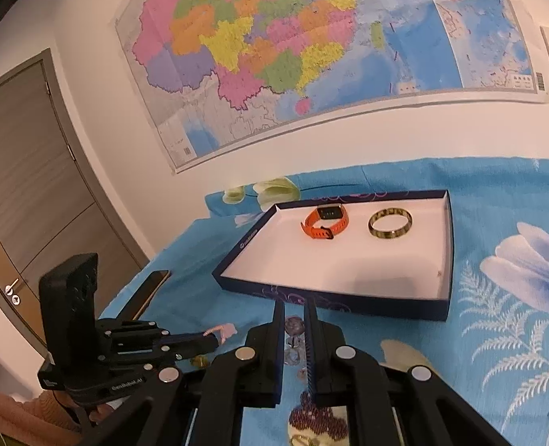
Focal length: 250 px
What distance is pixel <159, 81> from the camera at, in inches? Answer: 21.8 inches
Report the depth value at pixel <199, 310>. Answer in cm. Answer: 32.7 centimetres
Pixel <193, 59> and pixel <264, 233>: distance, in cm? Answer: 44.5 centimetres
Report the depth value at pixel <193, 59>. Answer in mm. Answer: 461 millimetres
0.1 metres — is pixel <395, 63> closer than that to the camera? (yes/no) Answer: no
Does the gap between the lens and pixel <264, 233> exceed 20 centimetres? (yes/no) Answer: yes
